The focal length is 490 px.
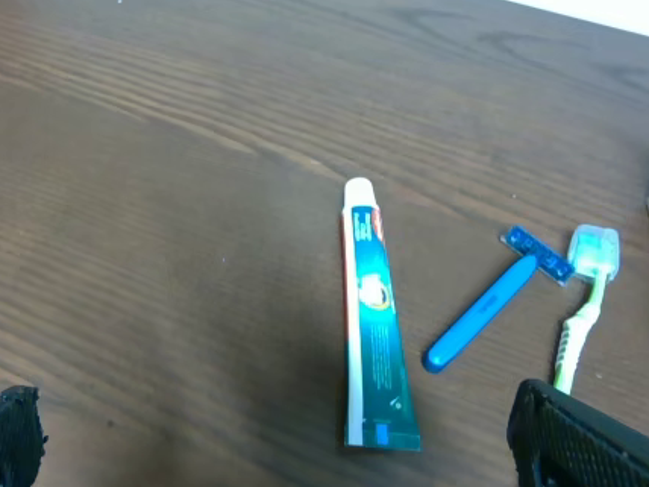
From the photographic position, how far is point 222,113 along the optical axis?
336 mm

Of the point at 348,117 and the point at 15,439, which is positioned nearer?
the point at 15,439

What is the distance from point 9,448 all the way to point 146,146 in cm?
24.9

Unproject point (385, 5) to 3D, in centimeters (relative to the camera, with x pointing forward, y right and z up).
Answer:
(48.7, 5.9, 23.3)

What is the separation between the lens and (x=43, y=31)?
35.7 cm

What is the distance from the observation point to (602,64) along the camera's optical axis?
0.485m

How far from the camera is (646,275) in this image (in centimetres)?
31.7

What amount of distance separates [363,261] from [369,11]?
0.317 m

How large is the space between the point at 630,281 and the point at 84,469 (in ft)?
1.011

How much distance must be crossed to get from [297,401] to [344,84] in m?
0.256

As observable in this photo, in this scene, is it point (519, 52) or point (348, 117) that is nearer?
point (348, 117)

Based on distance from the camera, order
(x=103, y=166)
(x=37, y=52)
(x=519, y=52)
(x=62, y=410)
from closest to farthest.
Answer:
(x=62, y=410) → (x=103, y=166) → (x=37, y=52) → (x=519, y=52)

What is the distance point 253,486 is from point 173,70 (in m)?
0.290

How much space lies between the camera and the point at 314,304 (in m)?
0.254

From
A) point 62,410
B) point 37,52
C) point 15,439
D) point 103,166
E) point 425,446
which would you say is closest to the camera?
point 15,439

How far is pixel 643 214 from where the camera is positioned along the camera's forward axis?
354 mm

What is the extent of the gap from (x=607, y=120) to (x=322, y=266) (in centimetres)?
29.7

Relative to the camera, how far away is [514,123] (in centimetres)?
39.5

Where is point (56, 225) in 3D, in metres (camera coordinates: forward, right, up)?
(0.250, -0.144, 0.010)

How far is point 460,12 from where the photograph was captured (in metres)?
0.505

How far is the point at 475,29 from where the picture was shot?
19.12 inches

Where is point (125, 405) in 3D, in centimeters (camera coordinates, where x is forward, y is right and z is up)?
(20.2, -8.5, -6.9)

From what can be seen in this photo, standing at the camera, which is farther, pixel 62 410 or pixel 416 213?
pixel 416 213
